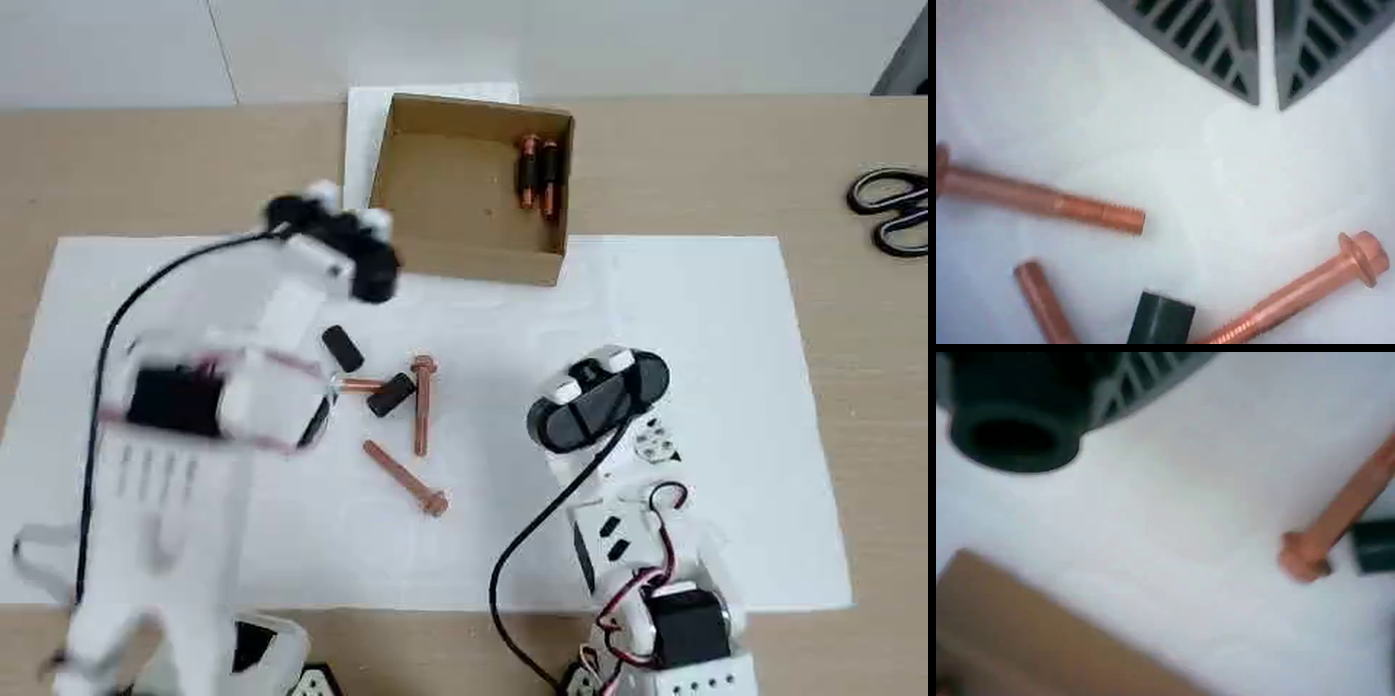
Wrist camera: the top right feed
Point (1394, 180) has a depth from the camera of 20.9 centimeters.
